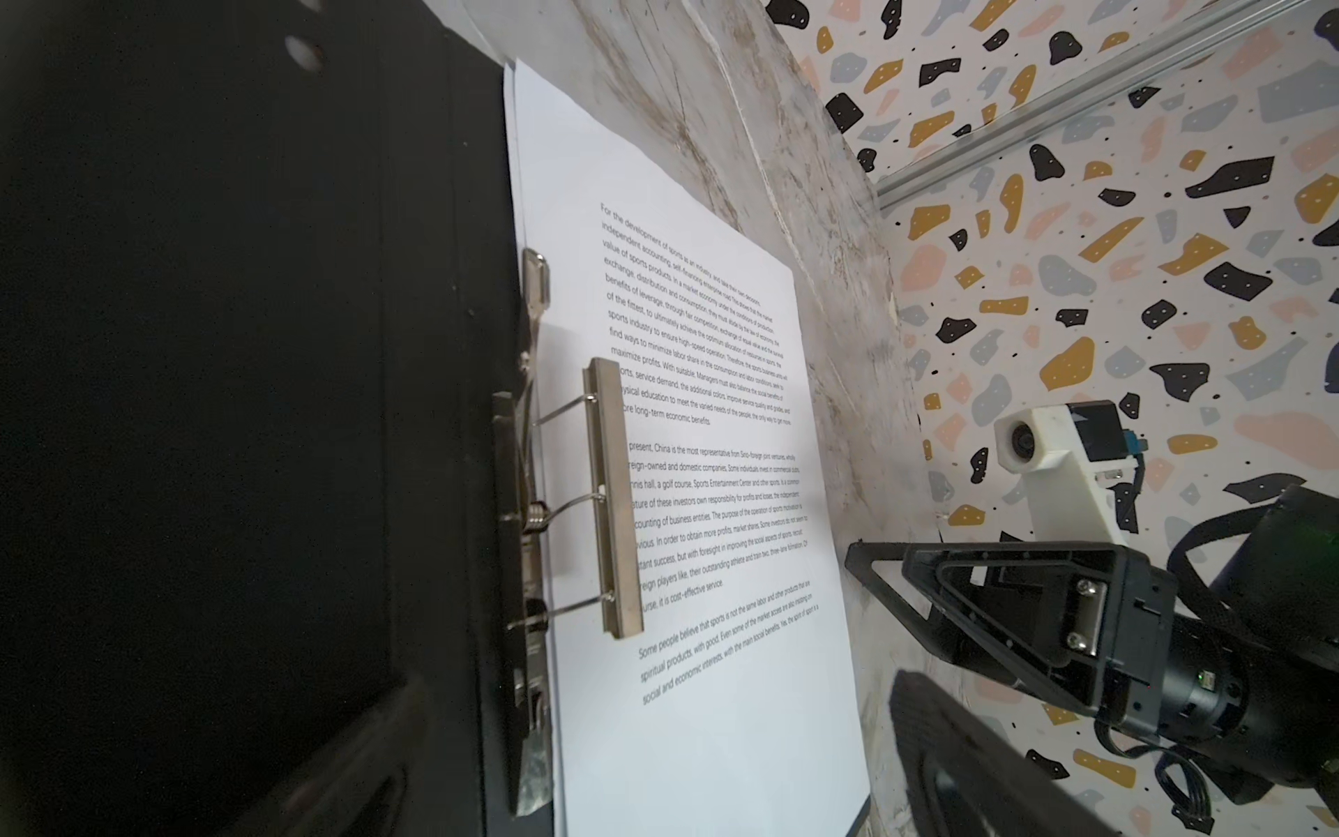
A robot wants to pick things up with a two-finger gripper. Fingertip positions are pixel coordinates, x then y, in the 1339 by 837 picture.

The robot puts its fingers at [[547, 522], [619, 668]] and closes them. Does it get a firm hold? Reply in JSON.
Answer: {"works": false, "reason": "finger_hits_object"}

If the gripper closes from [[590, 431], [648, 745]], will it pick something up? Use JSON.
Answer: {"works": false, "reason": "finger_hits_object"}

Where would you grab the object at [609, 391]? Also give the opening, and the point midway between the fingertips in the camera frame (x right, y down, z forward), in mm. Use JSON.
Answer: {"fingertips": [[536, 340], [601, 671]], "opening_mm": 88, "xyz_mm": [-25, 17, 130]}

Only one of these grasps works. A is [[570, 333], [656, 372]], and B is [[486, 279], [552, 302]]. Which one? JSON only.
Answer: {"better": "B", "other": "misses"}

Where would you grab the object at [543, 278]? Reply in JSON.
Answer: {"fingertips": [[475, 287], [562, 324]]}

